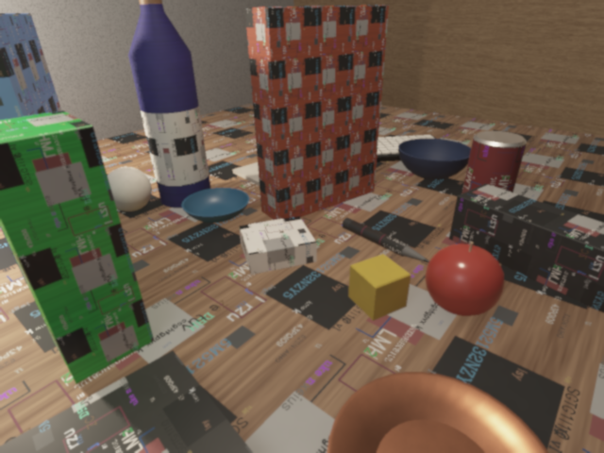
The depth of the can near <494, 160> is 57cm.
The z-distance from the camera to the bowl near <436, 153> is 78cm.
Straight-line distance, the cube near <378, 286> to the point at <273, 141>: 26cm.
The cube near <378, 286> appears at a camera distance of 38cm.
The depth gap between the point at <449, 386> and the farther point at <273, 141> is 21cm.
The point at <424, 413> has a depth from the camera of 30cm.
